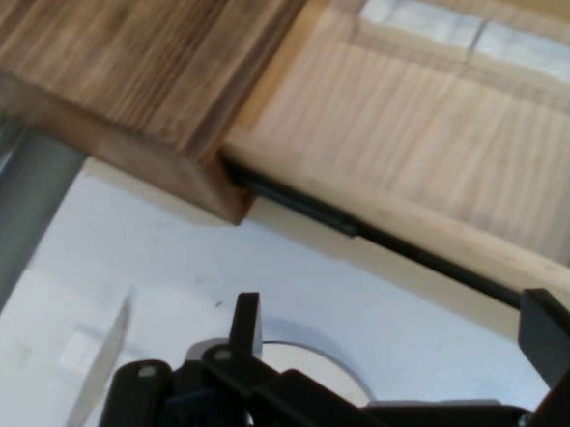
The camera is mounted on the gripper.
Q: Could you tell me how far apart the point at (397, 68) and the point at (281, 68) really are? (in metres)
A: 0.109 m
Q: The point at (397, 68) and the point at (365, 192): which is further from the camera?
A: The point at (397, 68)
Q: So how far away from us is the point at (130, 302) in this picture? (in metres)
A: 0.517 m
